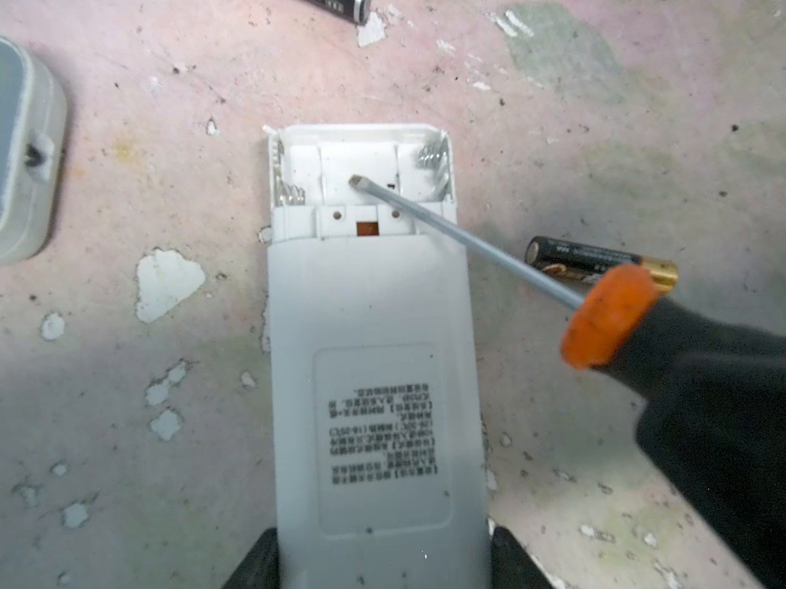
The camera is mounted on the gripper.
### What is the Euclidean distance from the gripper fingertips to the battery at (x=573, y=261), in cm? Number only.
9

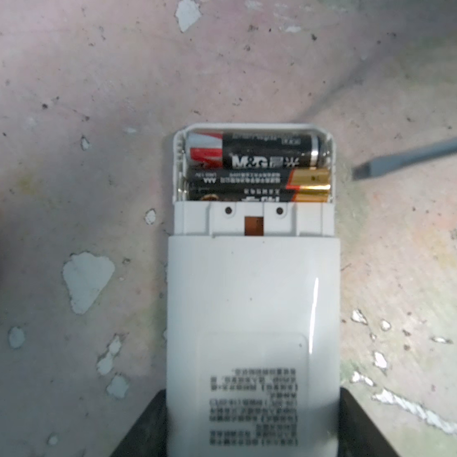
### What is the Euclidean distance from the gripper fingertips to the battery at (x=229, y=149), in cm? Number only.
8

